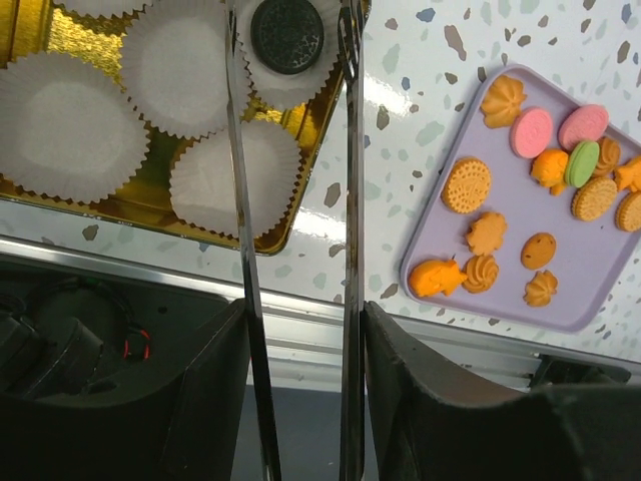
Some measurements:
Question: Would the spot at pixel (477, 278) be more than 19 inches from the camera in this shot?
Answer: No.

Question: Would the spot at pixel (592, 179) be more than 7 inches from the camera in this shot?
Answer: Yes.

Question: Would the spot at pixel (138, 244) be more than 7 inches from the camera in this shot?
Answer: Yes.

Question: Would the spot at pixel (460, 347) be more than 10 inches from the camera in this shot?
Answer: Yes.

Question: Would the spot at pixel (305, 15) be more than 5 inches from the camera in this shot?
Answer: Yes.

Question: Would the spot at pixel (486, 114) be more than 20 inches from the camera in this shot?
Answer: No.

